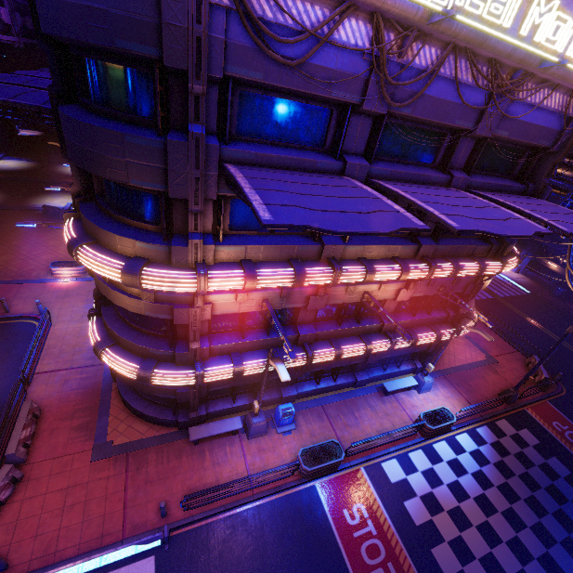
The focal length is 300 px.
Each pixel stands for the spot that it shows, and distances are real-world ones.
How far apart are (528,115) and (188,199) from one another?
42.8 ft

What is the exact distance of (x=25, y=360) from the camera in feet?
49.2

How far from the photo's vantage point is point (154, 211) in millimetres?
9474

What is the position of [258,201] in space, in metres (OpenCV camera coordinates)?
(-0.56, -1.70, 6.03)

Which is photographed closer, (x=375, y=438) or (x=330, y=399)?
(x=375, y=438)

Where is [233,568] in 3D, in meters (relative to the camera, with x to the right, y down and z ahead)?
(-1.96, 10.51, 10.98)

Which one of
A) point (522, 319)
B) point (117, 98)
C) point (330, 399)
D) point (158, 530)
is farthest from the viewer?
point (522, 319)

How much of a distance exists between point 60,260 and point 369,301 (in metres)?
24.4

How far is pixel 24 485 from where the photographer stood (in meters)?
11.9

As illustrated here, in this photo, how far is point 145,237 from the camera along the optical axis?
9.38 m

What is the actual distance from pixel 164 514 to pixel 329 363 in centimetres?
974

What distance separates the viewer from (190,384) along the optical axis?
1221cm

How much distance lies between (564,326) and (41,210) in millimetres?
55069

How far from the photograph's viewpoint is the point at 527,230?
8329 millimetres

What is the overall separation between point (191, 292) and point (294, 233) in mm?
4342

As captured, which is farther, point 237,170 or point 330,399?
point 330,399

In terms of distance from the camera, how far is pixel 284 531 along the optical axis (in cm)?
1217

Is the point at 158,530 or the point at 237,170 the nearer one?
the point at 237,170

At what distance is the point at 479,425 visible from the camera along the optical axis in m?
18.2

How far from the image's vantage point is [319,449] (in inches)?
563

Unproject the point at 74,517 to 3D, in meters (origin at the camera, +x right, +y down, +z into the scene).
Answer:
(-8.01, 8.77, 11.29)

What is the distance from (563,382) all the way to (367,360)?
1838cm

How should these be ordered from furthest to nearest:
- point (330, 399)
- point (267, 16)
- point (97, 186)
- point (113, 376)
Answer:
point (330, 399)
point (113, 376)
point (97, 186)
point (267, 16)
